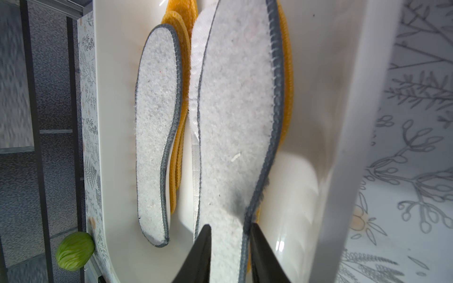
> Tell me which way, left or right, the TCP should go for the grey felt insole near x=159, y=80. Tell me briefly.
The grey felt insole near x=159, y=80? left.
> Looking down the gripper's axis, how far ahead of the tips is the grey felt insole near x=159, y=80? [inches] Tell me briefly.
4.6 in from the fingertips.
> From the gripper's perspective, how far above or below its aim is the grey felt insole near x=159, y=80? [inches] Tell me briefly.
2.7 in up.
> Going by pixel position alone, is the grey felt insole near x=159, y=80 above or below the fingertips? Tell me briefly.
In the image, the grey felt insole near x=159, y=80 is above the fingertips.
